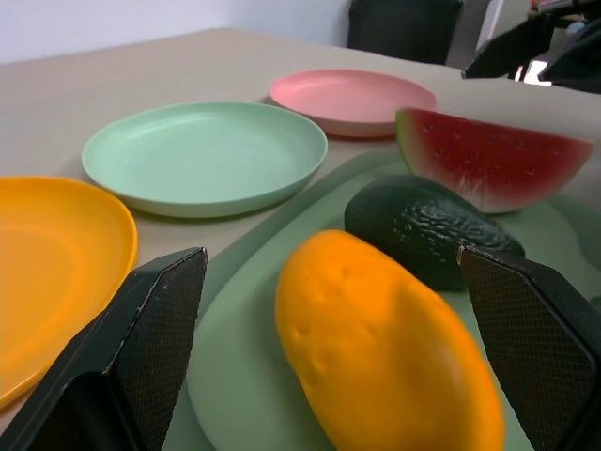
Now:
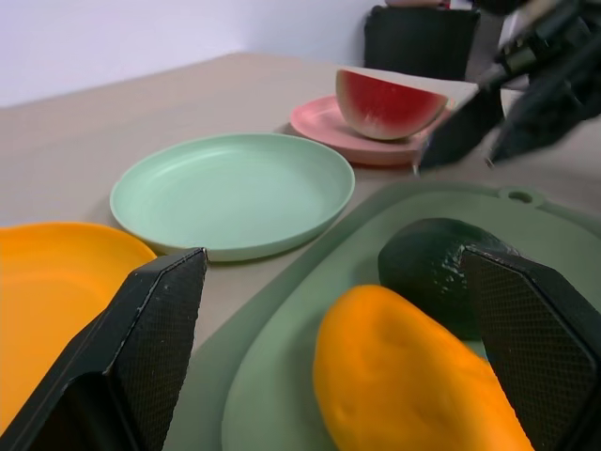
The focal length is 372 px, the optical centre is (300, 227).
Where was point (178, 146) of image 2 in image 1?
[154, 110]
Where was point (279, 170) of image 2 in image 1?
[255, 137]
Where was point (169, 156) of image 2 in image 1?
[144, 120]
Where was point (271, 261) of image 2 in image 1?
[243, 219]
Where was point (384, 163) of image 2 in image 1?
[359, 135]
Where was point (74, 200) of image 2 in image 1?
[44, 159]
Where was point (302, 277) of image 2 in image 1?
[272, 234]
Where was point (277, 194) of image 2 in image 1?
[252, 158]
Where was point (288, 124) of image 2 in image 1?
[268, 95]
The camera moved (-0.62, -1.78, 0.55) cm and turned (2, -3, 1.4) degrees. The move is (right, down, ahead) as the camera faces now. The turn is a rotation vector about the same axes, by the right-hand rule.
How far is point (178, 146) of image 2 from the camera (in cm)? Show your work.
Same point in image 1: (154, 110)
Lens distortion: small
Without the rotation = (154, 110) rotated by (-2, 3, -1.4) degrees = (175, 129)
Disparity in y = 129 - 146 = -17 px
Pixels from centre = 129 - 227 = -98 px
Depth = (focal length × move down - pixels from centre × move ahead) / disparity = (372 × (-1.78) - (-98) × 0.55) / (-17) = (-662.16 - (-53.9)) / (-17) = -608.26 / (-17) = 35.8 cm
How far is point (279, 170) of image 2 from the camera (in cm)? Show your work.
Same point in image 1: (255, 137)
Lens distortion: small
Without the rotation = (255, 137) rotated by (-2, 3, -1.4) degrees = (273, 152)
Disparity in y = 152 - 170 = -18 px
Pixels from centre = 152 - 227 = -75 px
Depth = (focal length × move down - pixels from centre × move ahead) / disparity = (372 × (-1.78) - (-75) × 0.55) / (-18) = (-662.16 - (-41.25)) / (-18) = -620.91 / (-18) = 34.5 cm
